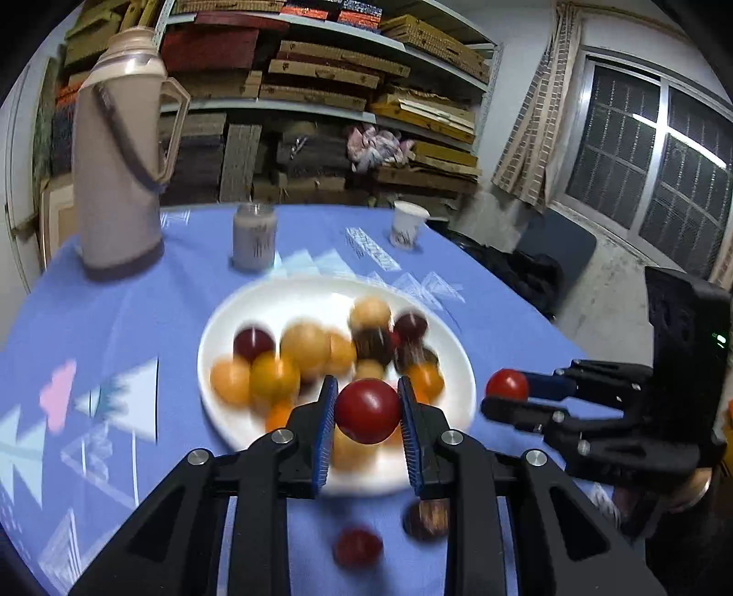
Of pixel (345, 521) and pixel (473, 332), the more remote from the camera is pixel (473, 332).
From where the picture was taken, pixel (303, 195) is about 1297 millimetres away.
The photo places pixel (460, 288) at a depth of 477 millimetres.
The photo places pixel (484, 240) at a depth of 1686 millimetres.
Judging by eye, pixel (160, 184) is 286 millimetres from the camera.
